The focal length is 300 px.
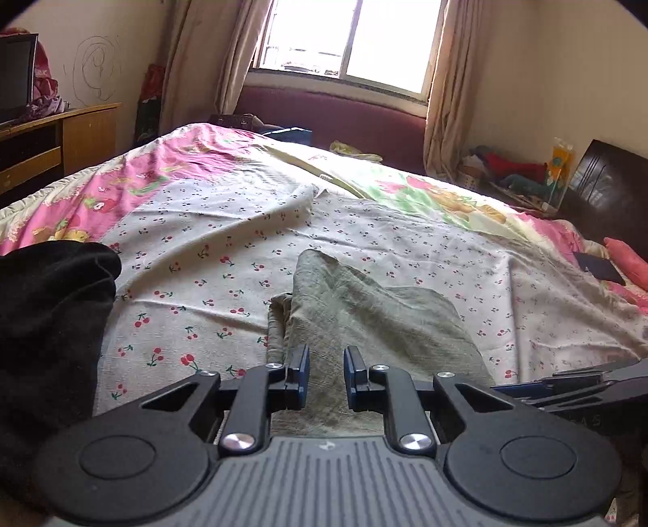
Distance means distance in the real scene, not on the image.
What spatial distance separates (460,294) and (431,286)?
1.84 inches

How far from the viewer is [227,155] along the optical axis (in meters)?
0.74

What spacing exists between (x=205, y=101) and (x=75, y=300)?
2.08 m

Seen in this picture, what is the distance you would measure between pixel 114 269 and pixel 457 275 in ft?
1.50

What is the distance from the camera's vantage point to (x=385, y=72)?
1.91 m

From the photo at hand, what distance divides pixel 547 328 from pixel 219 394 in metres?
0.48

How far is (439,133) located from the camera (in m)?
1.85

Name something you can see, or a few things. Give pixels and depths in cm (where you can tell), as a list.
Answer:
- black garment (49, 324)
- pants (365, 320): 25.7 cm
- window (348, 41)

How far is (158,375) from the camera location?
0.612 ft

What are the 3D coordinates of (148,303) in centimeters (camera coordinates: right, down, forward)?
(-16.0, 1.9, 23.9)

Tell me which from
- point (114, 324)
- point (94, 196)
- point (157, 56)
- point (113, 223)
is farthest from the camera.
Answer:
point (157, 56)

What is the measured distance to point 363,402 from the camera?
0.10 m

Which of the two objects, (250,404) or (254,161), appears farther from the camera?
(254,161)

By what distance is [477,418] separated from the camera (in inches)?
2.51

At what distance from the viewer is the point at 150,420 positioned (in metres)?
0.06

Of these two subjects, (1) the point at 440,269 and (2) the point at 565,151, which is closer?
(1) the point at 440,269

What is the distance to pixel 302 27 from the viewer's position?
1.75 metres

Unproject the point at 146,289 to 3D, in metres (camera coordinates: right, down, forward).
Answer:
(-0.171, 0.007, 0.253)
